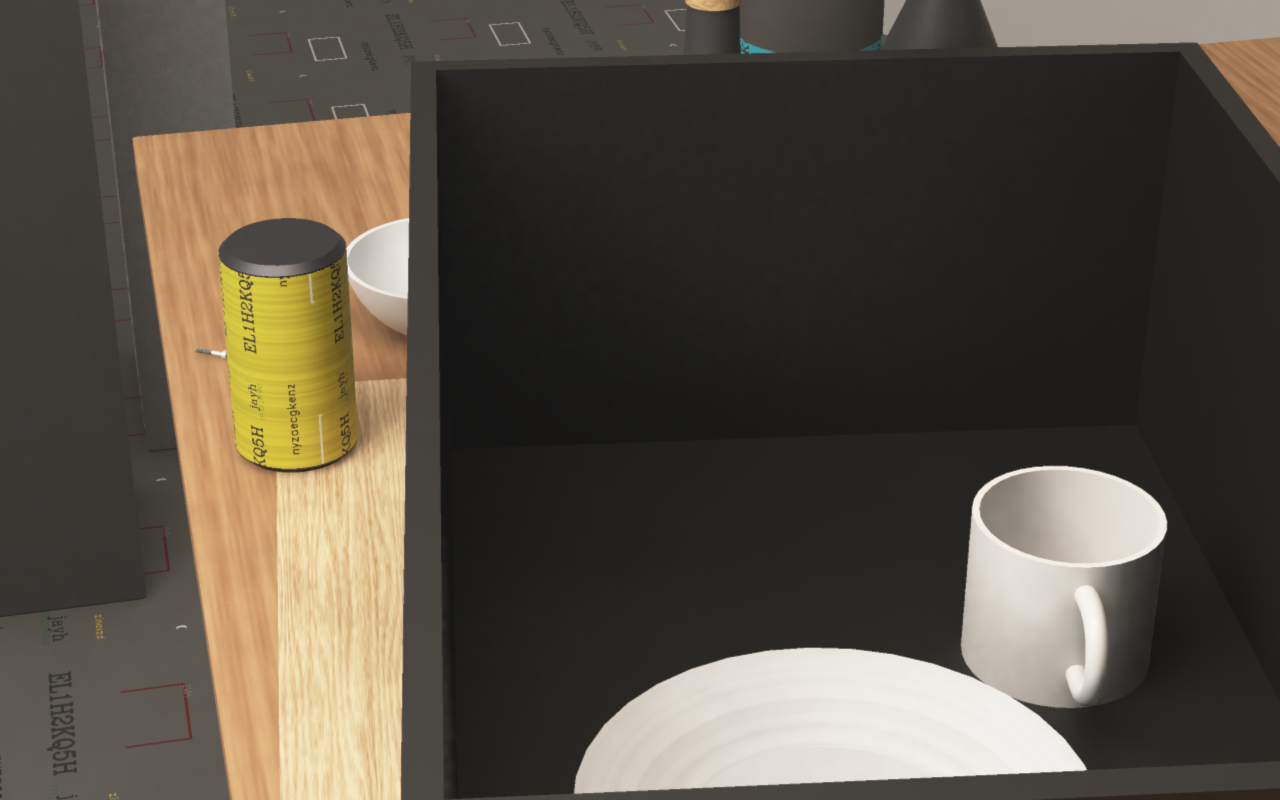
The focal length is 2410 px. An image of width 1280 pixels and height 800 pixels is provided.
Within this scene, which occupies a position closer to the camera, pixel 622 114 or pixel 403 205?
pixel 622 114

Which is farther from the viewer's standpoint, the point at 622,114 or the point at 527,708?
the point at 622,114

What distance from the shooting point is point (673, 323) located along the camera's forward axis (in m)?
1.272

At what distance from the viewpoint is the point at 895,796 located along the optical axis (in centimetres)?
69.4

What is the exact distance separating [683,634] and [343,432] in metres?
0.244

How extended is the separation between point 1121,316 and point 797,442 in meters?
0.186

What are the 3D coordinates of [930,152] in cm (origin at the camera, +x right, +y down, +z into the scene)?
(14.9, -12.7, 123.6)

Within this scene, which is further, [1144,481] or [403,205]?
[403,205]

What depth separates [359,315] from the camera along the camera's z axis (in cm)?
144.5

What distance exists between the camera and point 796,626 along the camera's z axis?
115.2 centimetres

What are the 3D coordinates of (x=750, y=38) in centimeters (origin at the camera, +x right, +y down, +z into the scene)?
(6.5, -21.1, 141.0)

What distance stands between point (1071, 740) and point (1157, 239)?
317 mm

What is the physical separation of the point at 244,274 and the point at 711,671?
33.2 cm

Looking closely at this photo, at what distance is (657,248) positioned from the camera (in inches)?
49.23

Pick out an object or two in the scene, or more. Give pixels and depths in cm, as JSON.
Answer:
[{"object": "can", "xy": [289, 344], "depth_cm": 124.1}]

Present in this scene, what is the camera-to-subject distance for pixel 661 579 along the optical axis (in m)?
1.188

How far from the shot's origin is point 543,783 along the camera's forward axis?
104.7cm

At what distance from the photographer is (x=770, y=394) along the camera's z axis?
1.298 metres
